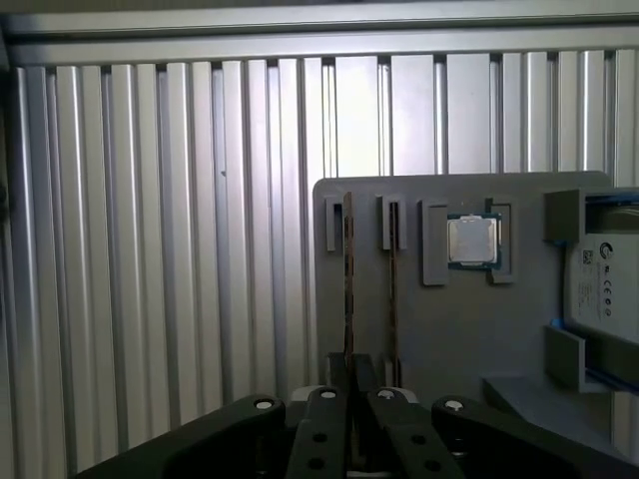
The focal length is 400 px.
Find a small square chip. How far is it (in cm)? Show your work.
Position in the image: (473, 234)
Opposite edges: (473, 215), (473, 268)
Span in the image = 268 − 215 = 53 px
Actual span ≈ 3.6 cm
Distance from the camera = focal length × actual span ÷ span in the image = 400 × 3.6 ÷ 53 = 27.2 cm
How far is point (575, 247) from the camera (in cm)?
25.5
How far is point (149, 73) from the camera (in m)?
0.28
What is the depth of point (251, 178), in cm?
27.8
